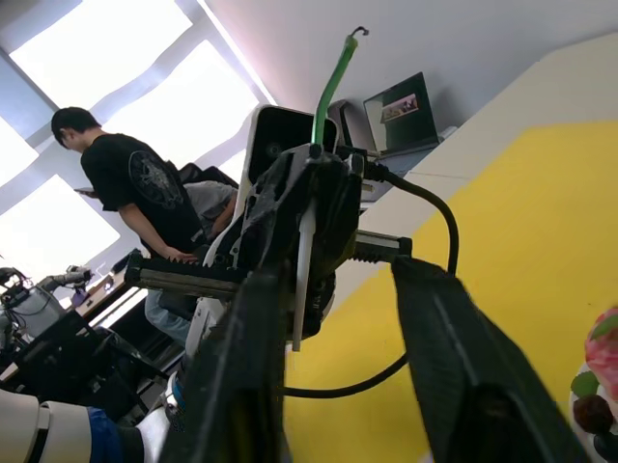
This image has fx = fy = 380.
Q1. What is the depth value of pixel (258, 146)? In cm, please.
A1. Pixel (258, 146) sits about 20.2 centimeters away.

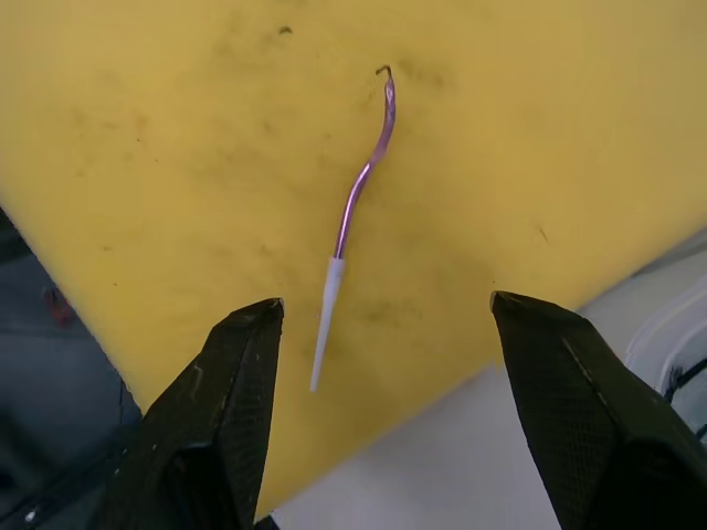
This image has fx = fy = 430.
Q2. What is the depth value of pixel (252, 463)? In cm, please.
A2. Pixel (252, 463) sits about 7.4 centimeters away.

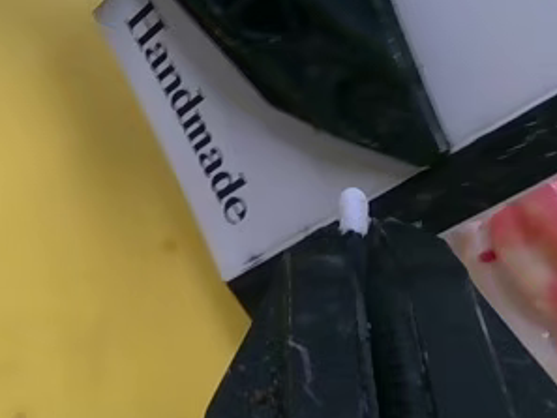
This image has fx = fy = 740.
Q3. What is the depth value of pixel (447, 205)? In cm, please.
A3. Pixel (447, 205) sits about 12.6 centimeters away.

